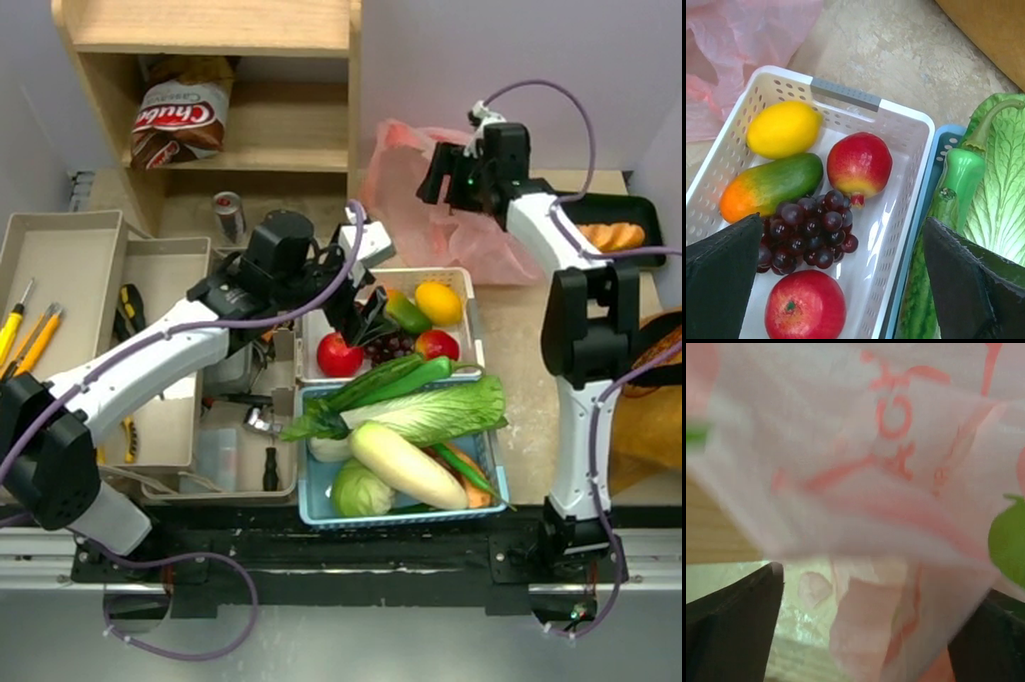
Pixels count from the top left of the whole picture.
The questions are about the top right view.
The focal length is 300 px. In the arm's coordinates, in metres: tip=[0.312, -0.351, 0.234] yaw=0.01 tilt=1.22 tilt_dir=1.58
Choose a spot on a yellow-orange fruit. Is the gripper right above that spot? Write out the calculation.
Yellow-orange fruit: pixel (781, 129)
Spot straight below the gripper: (848, 263)
Gap right in the image ~ -0.075 m
Gap up in the image ~ 0.136 m
Image right, in the arm's axes = (cos(yaw), sin(yaw)) = (cos(0.01), sin(0.01)) = (1.000, 0.010)
Image up, in the arm's axes = (-sin(yaw), cos(yaw)) = (-0.010, 1.000)
Move = gap right * image right + gap up * image up = -0.075 * (1.000, 0.010) + 0.136 * (-0.010, 1.000) = (-0.076, 0.135) m
New position = tip + move = (0.312, -0.351) + (-0.076, 0.135) = (0.236, -0.216) m
Length of the move = sqrt((-0.076)**2 + 0.135**2) = 0.155 m
Lined up (within 0.02 m)? 0.155 >= 0.02, so no
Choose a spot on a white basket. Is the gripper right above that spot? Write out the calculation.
White basket: pixel (844, 94)
Spot straight below the gripper: (848, 263)
Gap right in the image ~ -0.005 m
Gap up in the image ~ 0.168 m
Image right, in the arm's axes = (cos(yaw), sin(yaw)) = (cos(0.01), sin(0.01)) = (1.000, 0.010)
Image up, in the arm's axes = (-sin(yaw), cos(yaw)) = (-0.010, 1.000)
Move = gap right * image right + gap up * image up = -0.005 * (1.000, 0.010) + 0.168 * (-0.010, 1.000) = (-0.007, 0.168) m
New position = tip + move = (0.312, -0.351) + (-0.007, 0.168) = (0.305, -0.183) m
Length of the move = sqrt((-0.007)**2 + 0.168**2) = 0.168 m
Lined up (within 0.02 m)? 0.168 >= 0.02, so no
